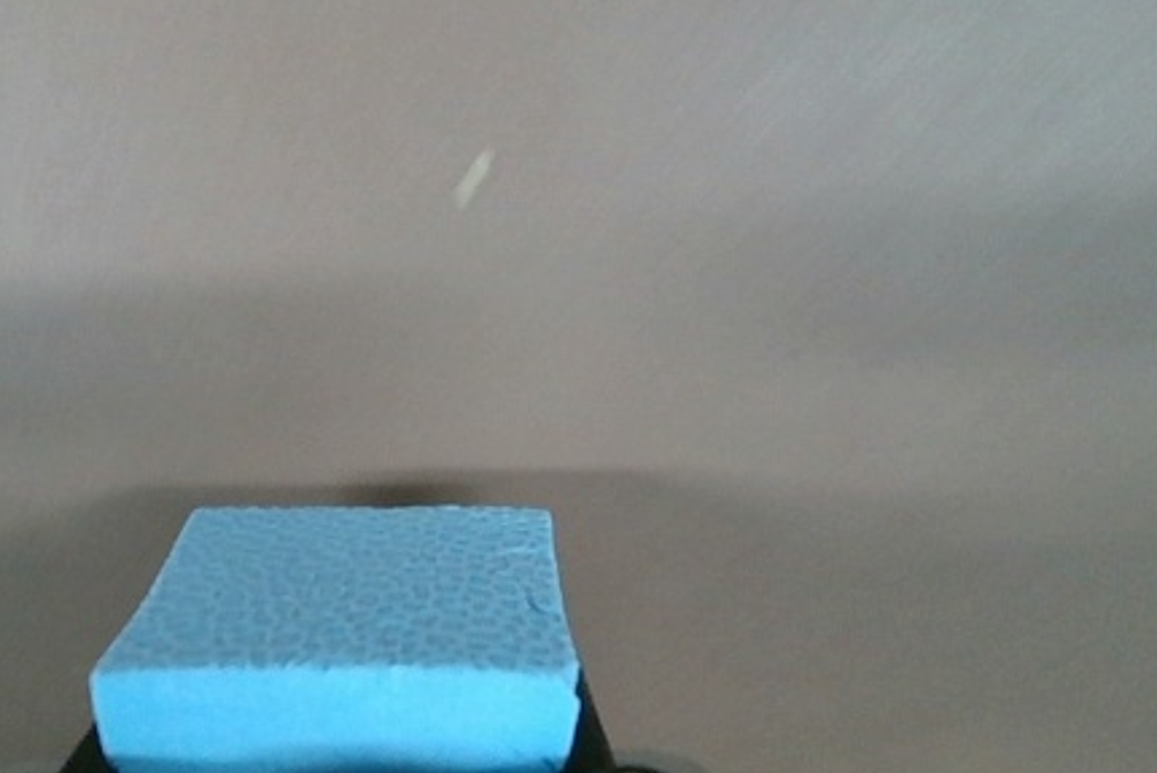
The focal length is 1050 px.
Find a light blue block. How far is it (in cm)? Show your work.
Location: (340, 707)
Edge pixels: (100, 735), (571, 735)
Size in pixels = 571 - 100 = 471 px
Physical size: about 5.7 cm
Depth = focal length * physical size / size in pixels = 1050 * 5.7 / 471 = 12.7 cm
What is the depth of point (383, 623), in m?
0.14
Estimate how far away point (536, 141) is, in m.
0.20
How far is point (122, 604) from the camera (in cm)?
21.9
